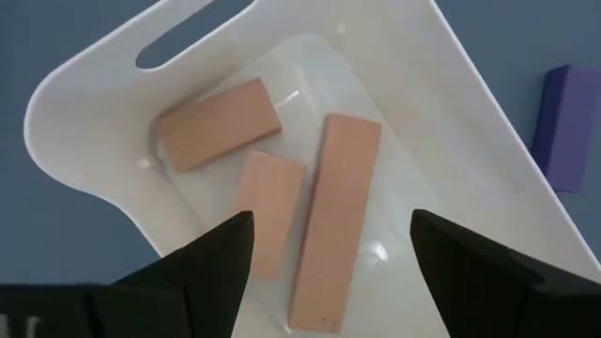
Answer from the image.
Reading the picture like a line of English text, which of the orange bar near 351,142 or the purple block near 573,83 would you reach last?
the purple block
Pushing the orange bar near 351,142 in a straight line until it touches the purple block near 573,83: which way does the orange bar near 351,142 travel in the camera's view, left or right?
right
